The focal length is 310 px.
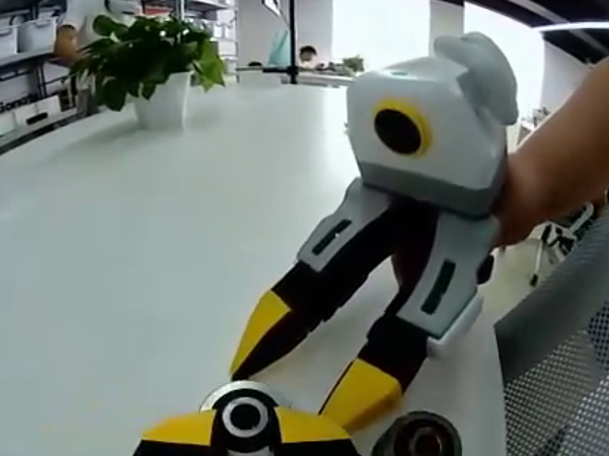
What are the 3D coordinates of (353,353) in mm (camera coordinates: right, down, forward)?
(31, 72, 171)

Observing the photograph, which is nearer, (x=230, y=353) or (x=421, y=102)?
(x=421, y=102)

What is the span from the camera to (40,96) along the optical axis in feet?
5.759

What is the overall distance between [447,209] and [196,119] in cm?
71.1

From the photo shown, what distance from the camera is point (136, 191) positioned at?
1.118ft

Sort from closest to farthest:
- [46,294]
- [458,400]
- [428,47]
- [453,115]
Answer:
[453,115], [458,400], [46,294], [428,47]

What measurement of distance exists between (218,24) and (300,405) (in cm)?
439.0

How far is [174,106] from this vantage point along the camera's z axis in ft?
2.125

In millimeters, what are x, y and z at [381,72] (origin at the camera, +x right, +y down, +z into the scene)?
(36, -70, 125)

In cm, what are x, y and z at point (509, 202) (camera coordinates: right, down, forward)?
(11.7, -1.8, 14.9)

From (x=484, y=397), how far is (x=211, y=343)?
6.77 inches

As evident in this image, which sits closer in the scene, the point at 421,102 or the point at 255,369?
the point at 421,102

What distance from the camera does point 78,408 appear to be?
113 mm

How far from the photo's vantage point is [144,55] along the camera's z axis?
0.527m

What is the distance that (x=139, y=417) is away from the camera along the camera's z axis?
0.390 ft

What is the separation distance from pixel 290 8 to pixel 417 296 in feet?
6.896

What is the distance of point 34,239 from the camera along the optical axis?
244mm

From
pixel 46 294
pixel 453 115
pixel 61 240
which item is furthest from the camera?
pixel 61 240

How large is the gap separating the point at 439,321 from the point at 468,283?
0.022 m

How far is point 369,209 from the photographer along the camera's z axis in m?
0.170

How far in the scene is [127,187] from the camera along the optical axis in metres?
0.354

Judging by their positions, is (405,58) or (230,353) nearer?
(230,353)

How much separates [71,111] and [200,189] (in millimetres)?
2252
